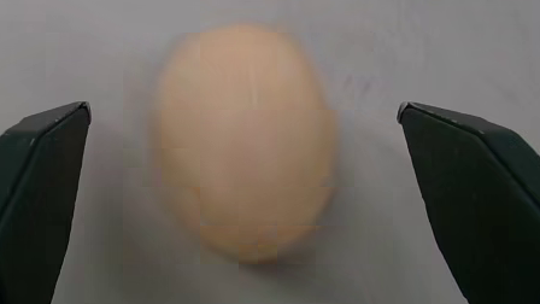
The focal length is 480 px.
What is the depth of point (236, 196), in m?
0.088
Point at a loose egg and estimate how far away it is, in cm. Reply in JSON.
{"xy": [246, 141], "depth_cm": 8.9}
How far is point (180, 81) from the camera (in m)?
0.094
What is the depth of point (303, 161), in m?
0.092
